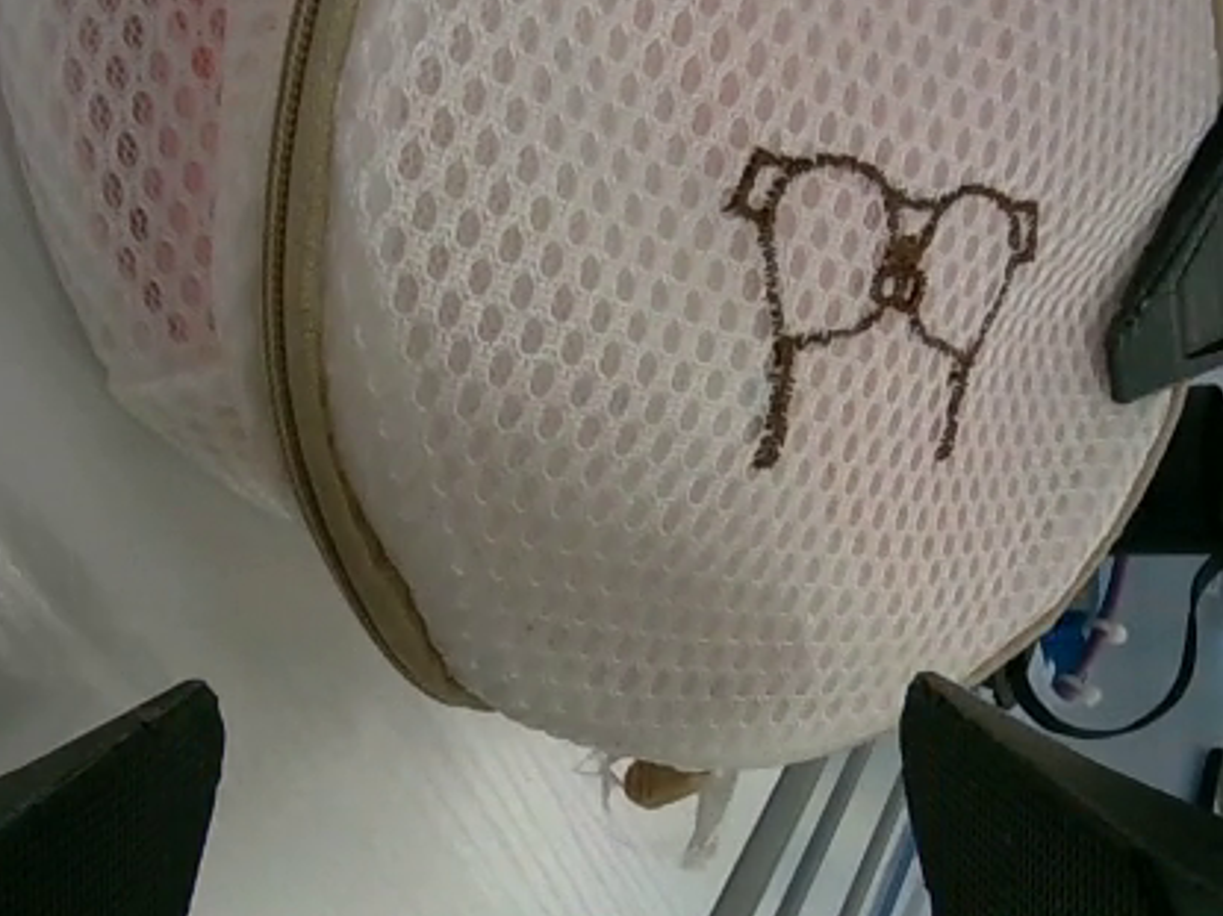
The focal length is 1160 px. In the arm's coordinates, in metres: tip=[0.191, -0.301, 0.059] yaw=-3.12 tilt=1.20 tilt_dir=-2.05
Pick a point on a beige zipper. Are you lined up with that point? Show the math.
Beige zipper: at (358, 561)
Spot straight below the gripper: (548, 702)
Gap right in the picture ≈ -0.028 m
Gap up in the picture ≈ 0.017 m
Picture right, in the arm's axes = (cos(yaw), sin(yaw)) = (cos(-3.12), sin(-3.12)) = (-1.000, -0.022)
Picture up, in the arm's axes = (-sin(yaw), cos(yaw)) = (0.022, -1.000)
Move = gap right × picture right + gap up × picture up = -0.028 × (-1.000, -0.022) + 0.017 × (0.022, -1.000) = (0.028, -0.016) m
Goal = tip + move = (0.191, -0.301) + (0.028, -0.016) = (0.219, -0.317) m
Length of the move = √(0.028² + (-0.016)²) = 0.032 m
Lined up (within 0.02 m)? 0.032 ≥ 0.02, so no
